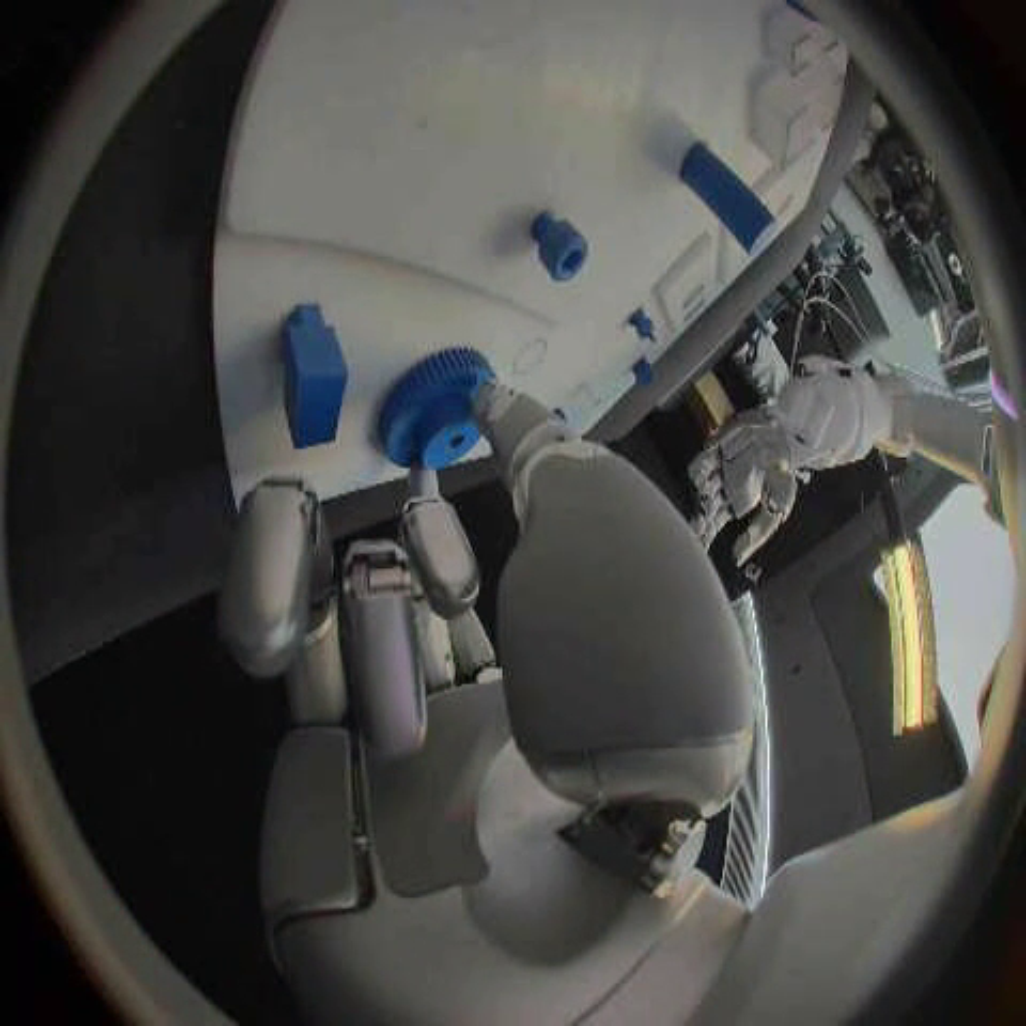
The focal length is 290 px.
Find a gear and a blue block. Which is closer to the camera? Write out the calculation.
Gear: at (437, 409), depth ≈ 11.7 cm
Blue block: at (317, 375), depth ≈ 5.5 cm
Depths: 5.5 < 11.7
Closer: blue block
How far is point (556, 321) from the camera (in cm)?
13.9
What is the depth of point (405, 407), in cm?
11.0
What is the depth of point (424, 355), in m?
0.109
